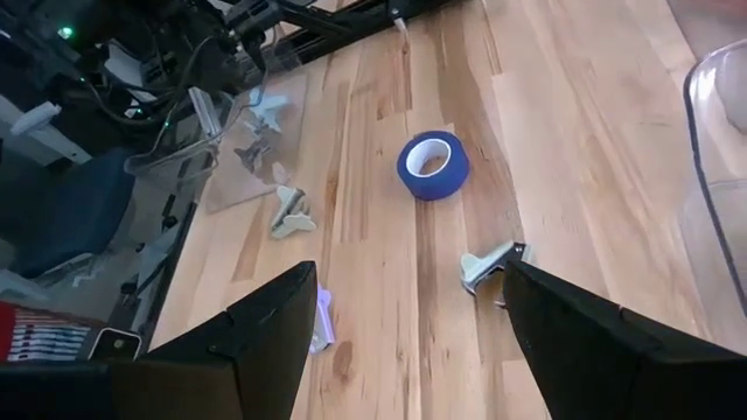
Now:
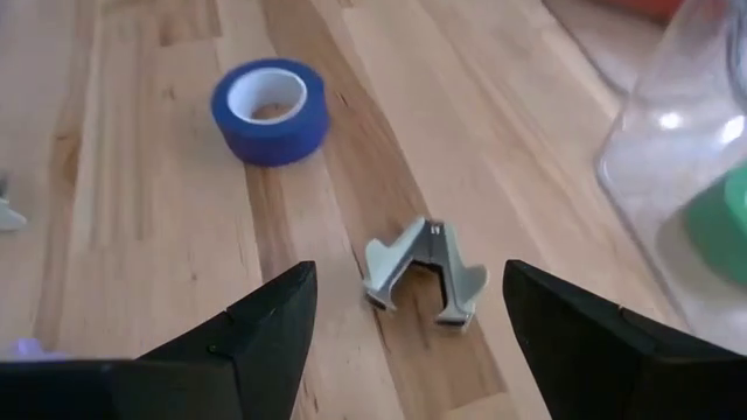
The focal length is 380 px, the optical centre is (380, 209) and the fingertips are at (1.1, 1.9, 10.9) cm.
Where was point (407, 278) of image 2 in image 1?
[495, 277]
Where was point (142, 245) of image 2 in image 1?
[362, 243]
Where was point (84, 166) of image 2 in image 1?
[339, 196]
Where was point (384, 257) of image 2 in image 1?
[475, 264]
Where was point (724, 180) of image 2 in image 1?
out of view
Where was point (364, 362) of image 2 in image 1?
[463, 323]
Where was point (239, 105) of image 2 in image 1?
[412, 165]
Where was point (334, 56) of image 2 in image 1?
[481, 118]
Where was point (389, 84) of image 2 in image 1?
[516, 138]
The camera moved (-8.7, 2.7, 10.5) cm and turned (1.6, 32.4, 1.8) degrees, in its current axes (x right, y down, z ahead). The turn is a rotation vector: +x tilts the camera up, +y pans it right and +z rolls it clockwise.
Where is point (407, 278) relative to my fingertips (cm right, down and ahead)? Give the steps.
In image 1: (495, 277)
Lens distortion: small
Without the rotation = (495, 277) rotated by (-1.6, -32.4, -1.8) degrees = (277, 288)
Parallax in x = 277 - 407 = -130 px
Pixels from centre = 277 - 380 = -103 px
Depth = (focal length × move right - pixels from centre × move ahead) / parallax = (380 × (-8.7) - (-103) × 10.5) / (-130) = (-3306 - (-1081.5)) / (-130) = -2224.5 / (-130) = 17.1 cm
Right of the camera = (x - centre x) × depth / focal length = (407 - 380) × 17.1 / 380 = 1.2 cm
Down from the camera = (y - centre y) × depth / focal length = (278 - 209) × 17.1 / 380 = 3.1 cm
Offset = (right, down, depth) - fingertips = (1.2, 3.1, 17.1) - (1.1, 1.9, 10.9) = (0.1, 1.2, 6.2) cm
Would the fingertips close on that exact spot? no
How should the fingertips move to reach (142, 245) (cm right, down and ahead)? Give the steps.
In image 1: (362, 243)
Lens distortion: small
Without the rotation = (362, 243) rotated by (-1.6, -32.4, -1.8) degrees = (114, 267)
Parallax in x = 114 - 142 = -28 px
Pixels from centre = 114 - 380 = -266 px
Depth = (focal length × move right - pixels from centre × move ahead) / parallax = (380 × (-8.7) - (-266) × 10.5) / (-28) = (-3306 - (-2793)) / (-28) = -513 / (-28) = 18.3 cm
Right of the camera ≈ -11.6 cm
Down from the camera ≈ 1.8 cm
Offset = (right, down, depth) - fingertips = (-11.6, 1.8, 18.3) - (1.1, 1.9, 10.9) = (-12.7, -0.1, 7.4) cm
Would the fingertips close on that exact spot? no
